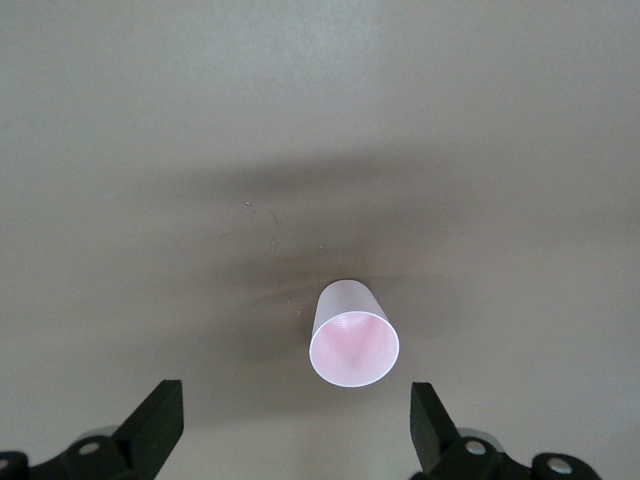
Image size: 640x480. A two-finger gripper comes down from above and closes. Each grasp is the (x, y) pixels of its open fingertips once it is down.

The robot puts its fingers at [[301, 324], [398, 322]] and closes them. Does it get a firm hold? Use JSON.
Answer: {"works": true}

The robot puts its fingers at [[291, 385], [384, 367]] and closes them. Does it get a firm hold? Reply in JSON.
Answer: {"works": false, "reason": "slips"}

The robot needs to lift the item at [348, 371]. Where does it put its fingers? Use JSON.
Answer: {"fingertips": [[302, 341], [399, 321]]}

